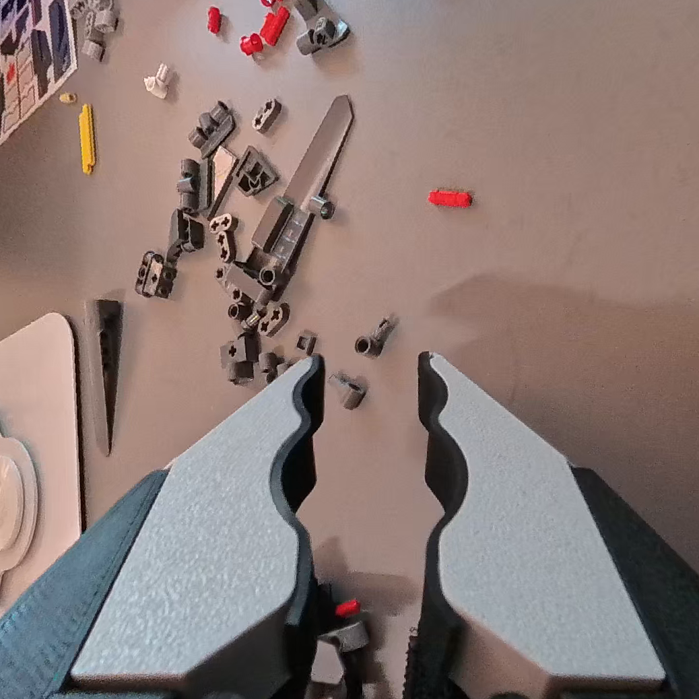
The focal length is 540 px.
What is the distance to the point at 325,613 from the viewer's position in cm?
19.2

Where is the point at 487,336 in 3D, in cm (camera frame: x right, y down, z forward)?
(4.6, -0.2, 17.9)

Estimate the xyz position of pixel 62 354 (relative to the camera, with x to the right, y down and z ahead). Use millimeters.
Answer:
(-174, 8, 340)

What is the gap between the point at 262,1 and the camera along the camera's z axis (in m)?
0.27

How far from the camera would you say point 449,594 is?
0.07 metres

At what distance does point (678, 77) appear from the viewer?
0.16 metres

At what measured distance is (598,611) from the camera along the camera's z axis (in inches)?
2.54

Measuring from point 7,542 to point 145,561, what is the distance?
1.085ft

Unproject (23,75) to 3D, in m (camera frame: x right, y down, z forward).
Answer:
(-0.231, -0.189, 0.428)

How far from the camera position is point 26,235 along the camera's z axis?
399 mm

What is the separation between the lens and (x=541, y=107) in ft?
0.60

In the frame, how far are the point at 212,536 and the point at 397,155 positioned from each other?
0.17 metres

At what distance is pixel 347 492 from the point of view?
20.2 cm

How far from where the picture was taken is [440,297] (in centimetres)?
19.2

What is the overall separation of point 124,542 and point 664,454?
0.14 meters
